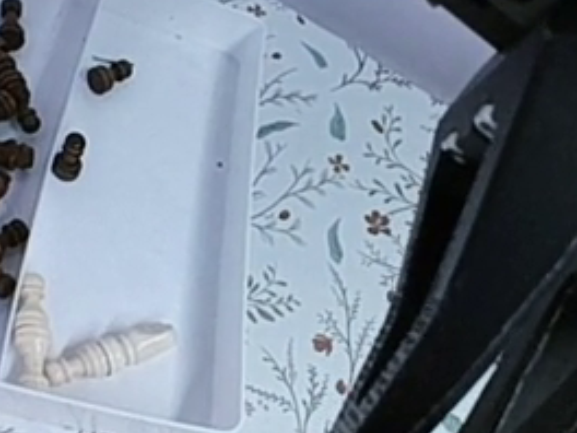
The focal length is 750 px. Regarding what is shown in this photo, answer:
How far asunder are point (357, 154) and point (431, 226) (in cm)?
35.7

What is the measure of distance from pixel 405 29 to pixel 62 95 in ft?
0.961

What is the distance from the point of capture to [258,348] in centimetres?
37.7

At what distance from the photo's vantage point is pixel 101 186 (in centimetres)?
38.5

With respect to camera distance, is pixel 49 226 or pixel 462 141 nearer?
pixel 462 141

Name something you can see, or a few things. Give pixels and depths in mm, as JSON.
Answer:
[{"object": "tray", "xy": [189, 239], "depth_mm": 392}]

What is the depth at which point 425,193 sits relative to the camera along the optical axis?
13.7 centimetres

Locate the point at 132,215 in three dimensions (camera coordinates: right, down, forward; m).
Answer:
(-0.081, 0.001, 0.385)

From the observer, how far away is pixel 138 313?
1.174ft

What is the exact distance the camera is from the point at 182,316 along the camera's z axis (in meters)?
0.367

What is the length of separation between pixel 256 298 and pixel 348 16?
285mm

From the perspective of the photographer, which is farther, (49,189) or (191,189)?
(191,189)

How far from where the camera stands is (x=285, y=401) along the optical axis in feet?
1.204

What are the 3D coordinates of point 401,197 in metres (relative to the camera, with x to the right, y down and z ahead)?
(0.073, -0.012, 0.479)

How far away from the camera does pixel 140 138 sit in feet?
1.348

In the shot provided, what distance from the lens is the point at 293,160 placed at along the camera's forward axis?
457 mm

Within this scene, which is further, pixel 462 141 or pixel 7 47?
pixel 7 47

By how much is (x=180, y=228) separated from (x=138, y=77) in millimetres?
102
